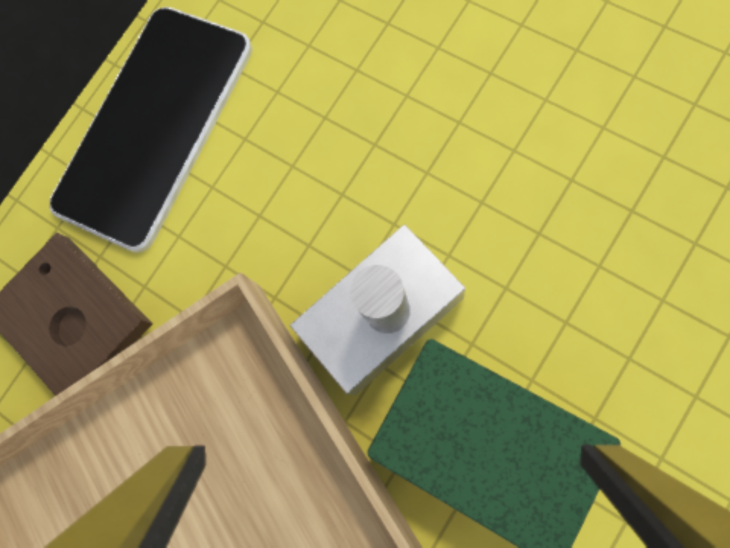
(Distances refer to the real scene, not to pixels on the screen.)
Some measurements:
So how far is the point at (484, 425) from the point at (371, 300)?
8.6 cm

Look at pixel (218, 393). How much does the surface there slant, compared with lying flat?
0 deg

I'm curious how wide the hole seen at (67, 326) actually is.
2.3 cm

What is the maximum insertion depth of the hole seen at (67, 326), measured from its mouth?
1.0 cm

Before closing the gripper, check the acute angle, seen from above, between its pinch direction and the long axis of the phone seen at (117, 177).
65 deg

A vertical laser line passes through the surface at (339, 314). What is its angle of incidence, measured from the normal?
0 deg

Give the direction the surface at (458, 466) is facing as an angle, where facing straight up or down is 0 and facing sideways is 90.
0 deg

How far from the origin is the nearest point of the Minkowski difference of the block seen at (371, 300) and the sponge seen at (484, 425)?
0.7 cm

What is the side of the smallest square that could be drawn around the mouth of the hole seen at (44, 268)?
0.8 cm

